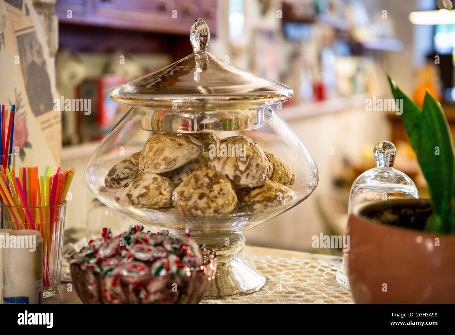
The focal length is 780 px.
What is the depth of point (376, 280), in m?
0.812
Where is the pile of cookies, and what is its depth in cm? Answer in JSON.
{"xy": [201, 176], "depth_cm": 90.8}
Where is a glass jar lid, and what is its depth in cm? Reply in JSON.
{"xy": [202, 83], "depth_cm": 92.6}
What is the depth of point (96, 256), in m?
0.868
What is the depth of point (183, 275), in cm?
83.5
